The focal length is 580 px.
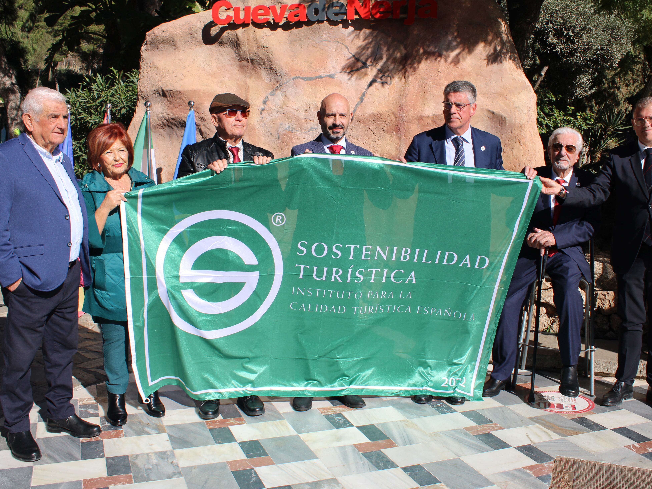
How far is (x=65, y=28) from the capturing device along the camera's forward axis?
792 inches

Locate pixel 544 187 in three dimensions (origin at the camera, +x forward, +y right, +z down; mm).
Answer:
(3851, 1487, -388)

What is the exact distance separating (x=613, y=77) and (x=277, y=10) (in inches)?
268

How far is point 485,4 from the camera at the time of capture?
7131mm

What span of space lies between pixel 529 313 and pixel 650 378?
96cm

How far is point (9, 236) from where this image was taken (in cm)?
307

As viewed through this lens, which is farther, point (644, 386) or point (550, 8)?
point (550, 8)

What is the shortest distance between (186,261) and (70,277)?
2.14 ft

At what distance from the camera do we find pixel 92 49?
88.6 ft

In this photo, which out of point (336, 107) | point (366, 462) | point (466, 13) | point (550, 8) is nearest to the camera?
point (366, 462)

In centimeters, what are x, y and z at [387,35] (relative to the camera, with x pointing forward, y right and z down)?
(745, 80, -272)

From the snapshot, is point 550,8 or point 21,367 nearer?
point 21,367

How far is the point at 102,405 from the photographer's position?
3949 millimetres

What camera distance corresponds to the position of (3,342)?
181 inches

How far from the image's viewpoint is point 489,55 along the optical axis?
7.05 m

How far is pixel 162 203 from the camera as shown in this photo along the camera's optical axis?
3.44 metres

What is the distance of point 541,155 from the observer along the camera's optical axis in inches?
276

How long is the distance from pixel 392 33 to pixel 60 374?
5.83 meters

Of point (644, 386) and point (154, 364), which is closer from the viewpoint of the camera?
point (154, 364)

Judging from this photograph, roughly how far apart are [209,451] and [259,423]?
456mm

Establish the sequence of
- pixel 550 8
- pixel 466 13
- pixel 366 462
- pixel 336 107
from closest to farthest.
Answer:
pixel 366 462, pixel 336 107, pixel 466 13, pixel 550 8

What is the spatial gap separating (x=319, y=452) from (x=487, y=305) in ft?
4.70

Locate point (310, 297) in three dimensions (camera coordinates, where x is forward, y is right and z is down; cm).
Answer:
(363, -10, 33)
